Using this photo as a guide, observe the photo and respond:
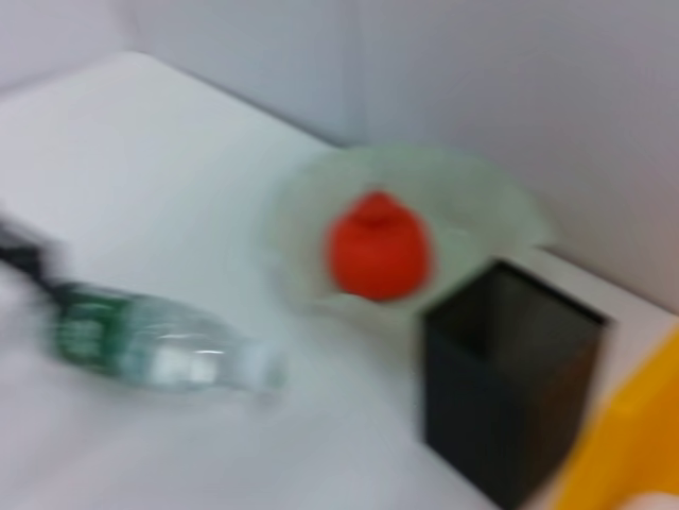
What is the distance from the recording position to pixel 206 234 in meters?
0.60

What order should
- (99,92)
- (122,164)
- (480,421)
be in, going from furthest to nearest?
1. (99,92)
2. (122,164)
3. (480,421)

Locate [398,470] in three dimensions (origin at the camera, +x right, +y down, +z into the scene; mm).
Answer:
(32, 131, 397)

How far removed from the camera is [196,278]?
1.799 feet

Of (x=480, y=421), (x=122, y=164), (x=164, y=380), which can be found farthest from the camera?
(x=122, y=164)

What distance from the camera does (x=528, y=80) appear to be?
495mm

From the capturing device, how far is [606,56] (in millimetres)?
440

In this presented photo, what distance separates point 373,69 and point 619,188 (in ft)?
0.83

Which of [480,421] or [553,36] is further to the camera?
[553,36]

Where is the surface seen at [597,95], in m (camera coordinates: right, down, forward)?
(0.178, -0.114, 0.459)

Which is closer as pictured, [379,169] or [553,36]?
[553,36]

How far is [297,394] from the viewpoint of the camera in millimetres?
446

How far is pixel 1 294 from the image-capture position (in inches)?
21.47

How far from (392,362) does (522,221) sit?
16.6 cm

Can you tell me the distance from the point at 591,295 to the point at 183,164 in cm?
43.5

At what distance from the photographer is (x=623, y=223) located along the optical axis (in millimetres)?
498

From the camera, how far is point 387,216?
486 mm

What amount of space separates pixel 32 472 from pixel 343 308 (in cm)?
23.9

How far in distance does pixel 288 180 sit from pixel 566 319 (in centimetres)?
36.9

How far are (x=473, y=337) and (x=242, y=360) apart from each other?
15.5 centimetres

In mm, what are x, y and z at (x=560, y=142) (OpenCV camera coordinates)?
(166, -88, 503)

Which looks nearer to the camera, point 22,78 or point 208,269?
point 208,269

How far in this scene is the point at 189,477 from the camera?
1.314 ft
